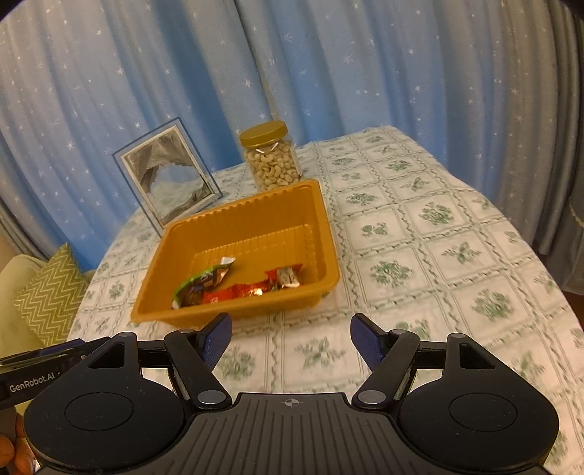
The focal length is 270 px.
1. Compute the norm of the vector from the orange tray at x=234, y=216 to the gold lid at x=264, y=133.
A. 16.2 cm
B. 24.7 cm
A
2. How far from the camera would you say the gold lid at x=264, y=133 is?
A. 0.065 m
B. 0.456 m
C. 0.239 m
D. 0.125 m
B
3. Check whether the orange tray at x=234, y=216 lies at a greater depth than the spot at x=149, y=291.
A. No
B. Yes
B
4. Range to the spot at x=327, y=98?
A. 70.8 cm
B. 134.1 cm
A
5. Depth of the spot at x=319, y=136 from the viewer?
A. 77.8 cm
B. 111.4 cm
A
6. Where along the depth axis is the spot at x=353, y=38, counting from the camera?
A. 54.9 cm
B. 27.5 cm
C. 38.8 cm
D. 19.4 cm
A
